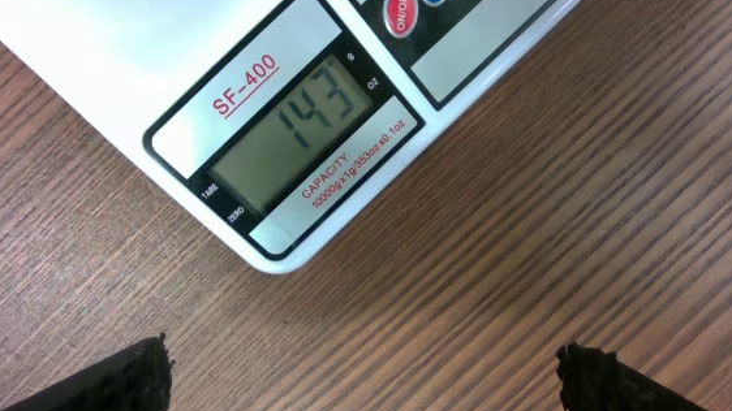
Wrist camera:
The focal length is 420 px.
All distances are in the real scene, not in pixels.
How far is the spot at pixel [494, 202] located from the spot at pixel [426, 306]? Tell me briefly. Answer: Around 4.9cm, point to point.
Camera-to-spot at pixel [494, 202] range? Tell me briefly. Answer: The spot at pixel [494, 202] sits about 16.3cm away.
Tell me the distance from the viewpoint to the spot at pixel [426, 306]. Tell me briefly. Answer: 16.6cm from the camera.
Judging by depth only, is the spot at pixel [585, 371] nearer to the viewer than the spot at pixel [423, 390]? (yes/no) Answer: Yes.
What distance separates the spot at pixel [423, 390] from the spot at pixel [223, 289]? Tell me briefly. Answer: Around 9.0cm, point to point.
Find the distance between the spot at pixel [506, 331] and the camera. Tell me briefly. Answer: Somewhere near 17.2cm.
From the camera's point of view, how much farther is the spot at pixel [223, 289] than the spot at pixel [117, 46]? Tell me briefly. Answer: Roughly 3.7cm farther from the camera.
